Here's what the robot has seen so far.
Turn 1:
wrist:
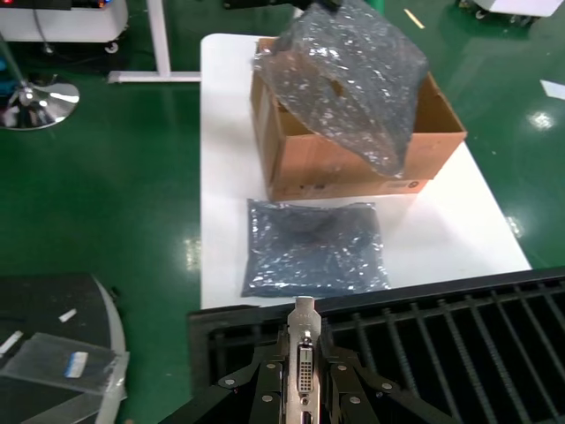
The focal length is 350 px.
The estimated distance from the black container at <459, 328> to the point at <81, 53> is 209.0cm.
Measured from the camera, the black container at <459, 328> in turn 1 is 44.0cm away.
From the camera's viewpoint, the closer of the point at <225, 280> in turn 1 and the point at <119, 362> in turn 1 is the point at <225, 280> in turn 1.
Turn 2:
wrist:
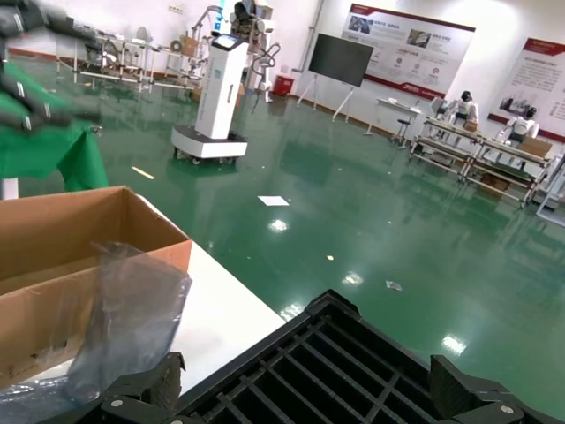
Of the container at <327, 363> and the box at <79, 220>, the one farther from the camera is the box.
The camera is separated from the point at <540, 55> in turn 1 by 260.9cm.
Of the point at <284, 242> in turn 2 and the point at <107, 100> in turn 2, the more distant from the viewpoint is the point at <107, 100> in turn 2.
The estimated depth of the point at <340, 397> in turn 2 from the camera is 48.3cm.
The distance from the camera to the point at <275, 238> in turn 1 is 57.0cm.
